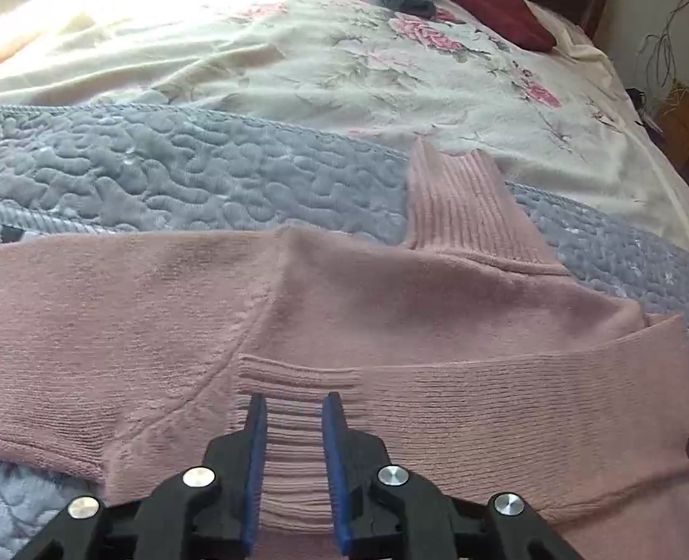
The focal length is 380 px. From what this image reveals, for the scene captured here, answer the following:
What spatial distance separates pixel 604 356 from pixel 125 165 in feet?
1.384

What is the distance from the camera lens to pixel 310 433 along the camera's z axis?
17.7cm

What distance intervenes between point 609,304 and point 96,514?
39.0 cm

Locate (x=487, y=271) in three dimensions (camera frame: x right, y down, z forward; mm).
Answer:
(108, -7, 274)

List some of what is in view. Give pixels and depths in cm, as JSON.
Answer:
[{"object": "bed", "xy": [231, 68], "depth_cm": 37.4}, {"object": "pink knitted sweater", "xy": [356, 318], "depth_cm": 24.3}, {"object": "grey-blue quilted coverlet", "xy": [106, 162], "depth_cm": 24.4}]

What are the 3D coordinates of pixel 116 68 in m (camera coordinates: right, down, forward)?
(-0.244, -0.245, 0.325)

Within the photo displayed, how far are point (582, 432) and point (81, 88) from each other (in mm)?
562

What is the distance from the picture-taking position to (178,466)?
151mm

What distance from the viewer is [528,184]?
0.401 m

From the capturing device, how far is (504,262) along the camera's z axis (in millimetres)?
289

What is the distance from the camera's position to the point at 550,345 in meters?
0.270

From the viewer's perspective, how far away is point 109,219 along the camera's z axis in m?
0.228

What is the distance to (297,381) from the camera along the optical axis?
19.6 centimetres

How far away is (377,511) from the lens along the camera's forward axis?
6.7cm

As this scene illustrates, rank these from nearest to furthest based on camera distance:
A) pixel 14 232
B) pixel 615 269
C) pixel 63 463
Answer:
pixel 63 463, pixel 14 232, pixel 615 269

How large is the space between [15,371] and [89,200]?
0.136 meters

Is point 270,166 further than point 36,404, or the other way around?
point 270,166

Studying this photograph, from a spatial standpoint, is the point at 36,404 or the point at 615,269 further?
the point at 615,269
